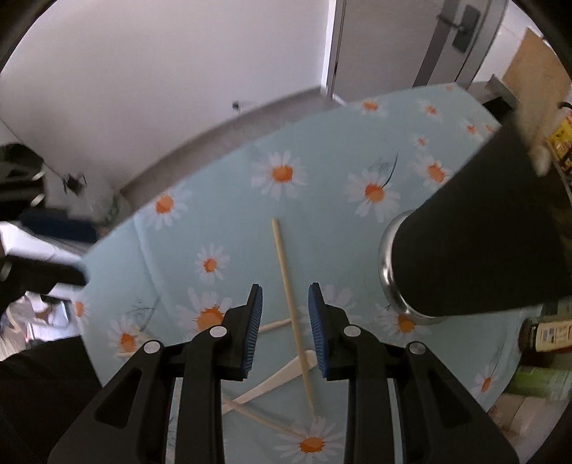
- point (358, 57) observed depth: 980 mm.
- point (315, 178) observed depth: 221 mm.
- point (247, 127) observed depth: 1381 mm.
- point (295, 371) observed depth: 162 mm.
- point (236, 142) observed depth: 1342 mm.
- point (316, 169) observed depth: 224 mm.
